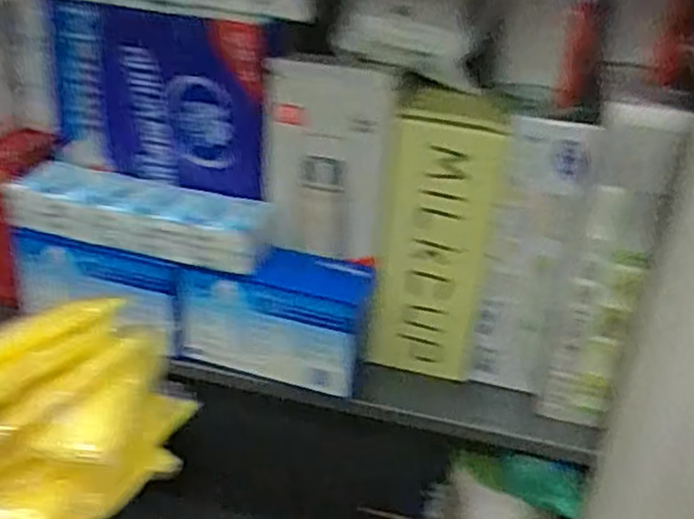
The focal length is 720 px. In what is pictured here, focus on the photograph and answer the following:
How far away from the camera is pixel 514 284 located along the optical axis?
684 millimetres

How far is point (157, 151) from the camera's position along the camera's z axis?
71.4 centimetres

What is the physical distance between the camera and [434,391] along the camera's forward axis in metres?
0.729

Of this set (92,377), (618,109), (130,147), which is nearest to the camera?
(92,377)

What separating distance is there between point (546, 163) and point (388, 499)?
577 mm

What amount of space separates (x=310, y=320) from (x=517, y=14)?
1.070 ft

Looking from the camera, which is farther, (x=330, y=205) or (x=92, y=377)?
(x=330, y=205)

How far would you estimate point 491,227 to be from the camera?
65.6cm

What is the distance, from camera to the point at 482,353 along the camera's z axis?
72.7cm

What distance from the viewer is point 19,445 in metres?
0.263

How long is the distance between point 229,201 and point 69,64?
0.657ft

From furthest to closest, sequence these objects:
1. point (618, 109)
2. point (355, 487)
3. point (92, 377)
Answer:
point (355, 487), point (618, 109), point (92, 377)

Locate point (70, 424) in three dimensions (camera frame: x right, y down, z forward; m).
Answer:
(-0.104, 0.062, 0.269)

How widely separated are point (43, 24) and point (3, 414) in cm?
51.2

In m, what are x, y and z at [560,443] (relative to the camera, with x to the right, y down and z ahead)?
(0.201, 0.173, 0.675)

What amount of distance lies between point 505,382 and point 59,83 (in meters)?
0.541

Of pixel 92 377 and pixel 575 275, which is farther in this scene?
pixel 575 275

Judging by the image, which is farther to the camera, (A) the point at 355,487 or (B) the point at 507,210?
(A) the point at 355,487

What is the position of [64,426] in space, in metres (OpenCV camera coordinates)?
(-0.105, 0.062, 0.267)

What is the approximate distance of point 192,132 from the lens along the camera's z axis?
693 mm

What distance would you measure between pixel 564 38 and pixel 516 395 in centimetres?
34.8

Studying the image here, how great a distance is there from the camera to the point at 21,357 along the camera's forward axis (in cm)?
26.0

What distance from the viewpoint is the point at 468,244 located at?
26.42 inches
